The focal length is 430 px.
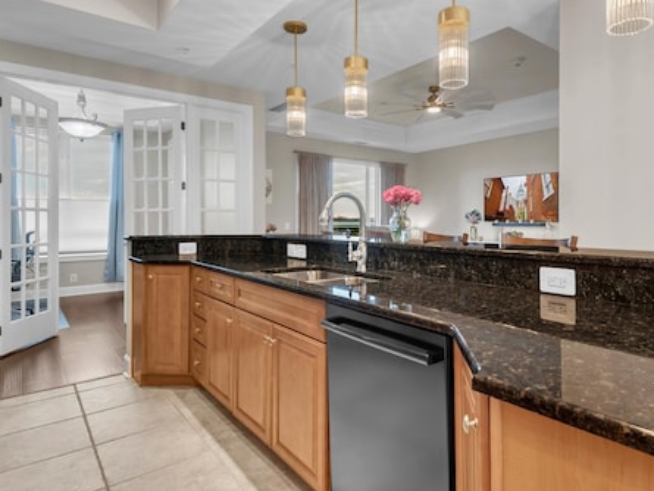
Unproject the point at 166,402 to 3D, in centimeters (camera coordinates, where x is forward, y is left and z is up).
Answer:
(296, 100, -99)

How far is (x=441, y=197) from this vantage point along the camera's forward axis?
802 centimetres

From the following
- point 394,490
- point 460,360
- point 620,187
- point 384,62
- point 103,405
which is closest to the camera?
point 460,360

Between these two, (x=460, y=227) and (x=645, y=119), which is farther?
(x=460, y=227)

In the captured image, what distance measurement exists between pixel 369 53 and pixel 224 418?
290 cm

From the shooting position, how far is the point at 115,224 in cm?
722

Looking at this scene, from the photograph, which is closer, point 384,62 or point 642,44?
point 642,44

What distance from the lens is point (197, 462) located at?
7.36ft

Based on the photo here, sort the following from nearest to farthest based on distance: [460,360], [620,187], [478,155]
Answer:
1. [460,360]
2. [620,187]
3. [478,155]

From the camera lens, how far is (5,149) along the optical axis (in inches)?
153

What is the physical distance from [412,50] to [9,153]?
3.47 metres

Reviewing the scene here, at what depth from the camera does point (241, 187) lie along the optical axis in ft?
15.7

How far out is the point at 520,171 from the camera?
21.4 ft

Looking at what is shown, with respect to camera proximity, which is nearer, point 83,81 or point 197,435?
point 197,435

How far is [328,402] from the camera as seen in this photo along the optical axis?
1.67 m

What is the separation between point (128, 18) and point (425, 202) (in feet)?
20.8

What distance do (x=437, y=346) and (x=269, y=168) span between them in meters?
5.85

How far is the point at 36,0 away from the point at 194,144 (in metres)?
1.89

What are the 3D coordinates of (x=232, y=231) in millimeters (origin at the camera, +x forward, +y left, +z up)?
(4798, 986, 162)

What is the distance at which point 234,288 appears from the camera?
2454 millimetres

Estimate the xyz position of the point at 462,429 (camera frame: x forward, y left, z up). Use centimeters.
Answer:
(109, -35, -47)

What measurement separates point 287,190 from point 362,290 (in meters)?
5.42

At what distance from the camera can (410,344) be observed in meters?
1.25
